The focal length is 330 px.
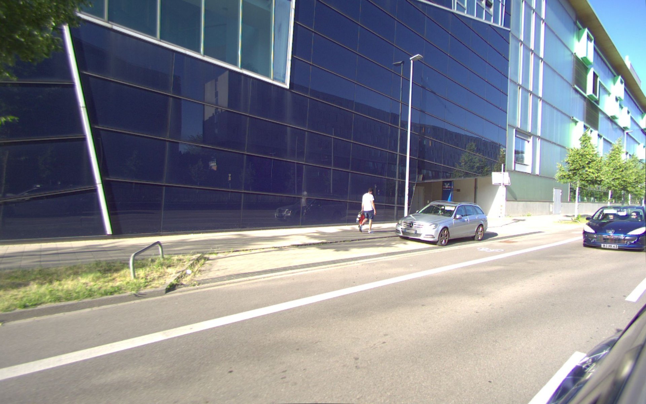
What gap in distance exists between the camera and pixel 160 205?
33.9ft

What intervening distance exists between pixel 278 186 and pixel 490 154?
62.4ft

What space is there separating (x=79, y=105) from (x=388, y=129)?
13152 mm

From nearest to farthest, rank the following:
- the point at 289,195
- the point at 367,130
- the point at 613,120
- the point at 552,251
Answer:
1. the point at 552,251
2. the point at 289,195
3. the point at 367,130
4. the point at 613,120

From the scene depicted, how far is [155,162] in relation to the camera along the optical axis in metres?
10.2

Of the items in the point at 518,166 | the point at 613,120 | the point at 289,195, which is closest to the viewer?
the point at 289,195

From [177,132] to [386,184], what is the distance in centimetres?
1049

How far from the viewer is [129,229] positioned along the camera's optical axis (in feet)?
32.1

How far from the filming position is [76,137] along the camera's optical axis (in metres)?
8.95

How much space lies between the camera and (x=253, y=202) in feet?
40.6

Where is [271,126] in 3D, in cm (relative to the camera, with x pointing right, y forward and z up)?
(-181, 1282, 264)

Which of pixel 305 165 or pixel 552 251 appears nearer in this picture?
pixel 552 251

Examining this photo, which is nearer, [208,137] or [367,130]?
[208,137]

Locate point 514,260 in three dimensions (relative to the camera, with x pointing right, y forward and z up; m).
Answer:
(5.02, 8.56, -1.55)

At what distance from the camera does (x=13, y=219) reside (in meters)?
8.17

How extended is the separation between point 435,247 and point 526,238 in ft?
19.8

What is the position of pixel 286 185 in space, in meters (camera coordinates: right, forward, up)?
(-1.30, 13.28, 0.49)

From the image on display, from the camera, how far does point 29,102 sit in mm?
8329

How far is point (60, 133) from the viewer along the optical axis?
28.6 feet

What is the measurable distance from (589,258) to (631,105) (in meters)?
71.2

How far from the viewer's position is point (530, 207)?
3028 cm

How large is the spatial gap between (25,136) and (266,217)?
23.8 ft

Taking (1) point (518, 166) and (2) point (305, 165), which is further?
(1) point (518, 166)
